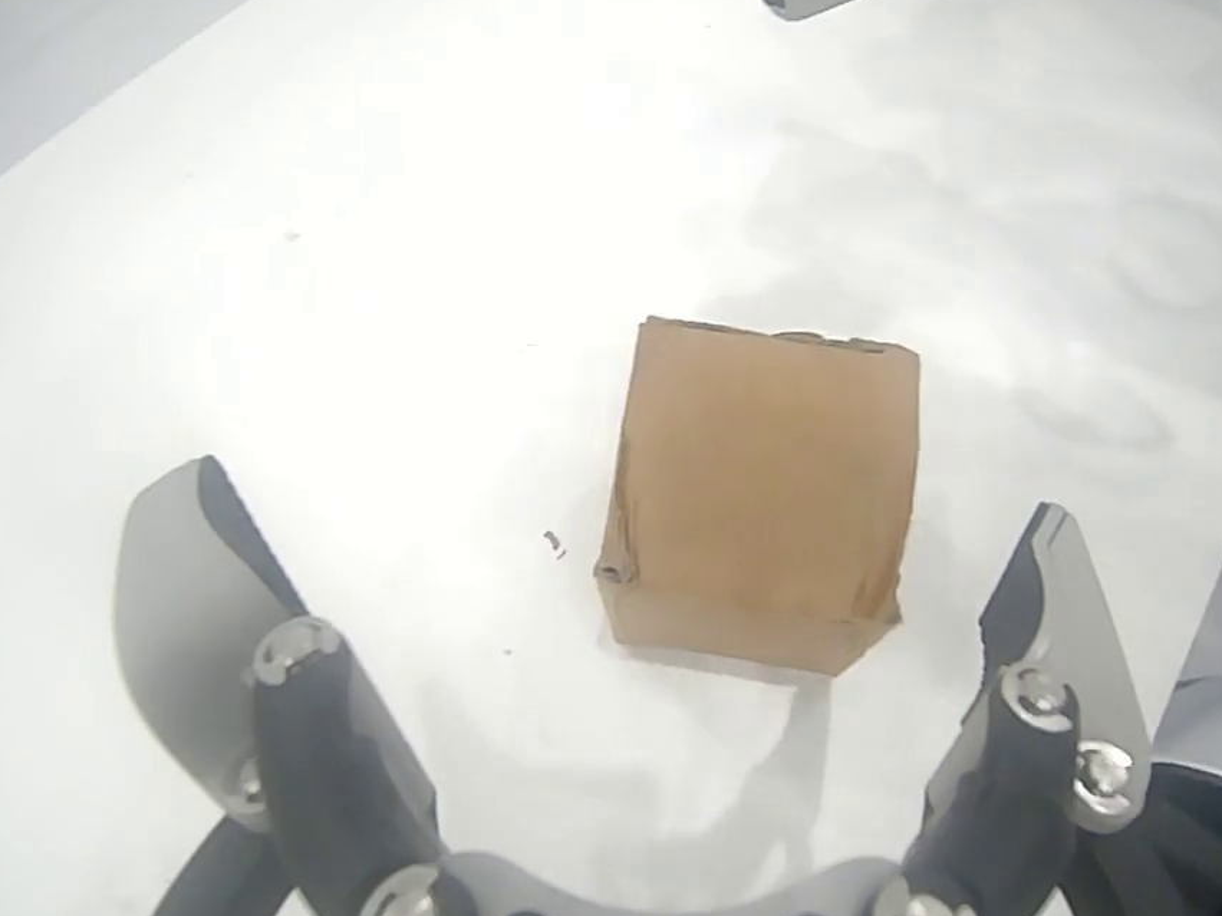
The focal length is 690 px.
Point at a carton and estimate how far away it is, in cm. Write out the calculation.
Location: (773, 480)
Edge pixels: (614, 478), (910, 517)
Size in the image = sqrt((910 - 614)^2 + (517 - 478)^2) = 299 px
True size: about 7.4 cm
Distance = focal length * true size / size in the image = 690 * 7.4 / 299 = 17.1 cm
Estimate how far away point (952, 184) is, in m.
0.332
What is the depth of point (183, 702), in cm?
7.8
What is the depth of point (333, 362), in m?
0.306
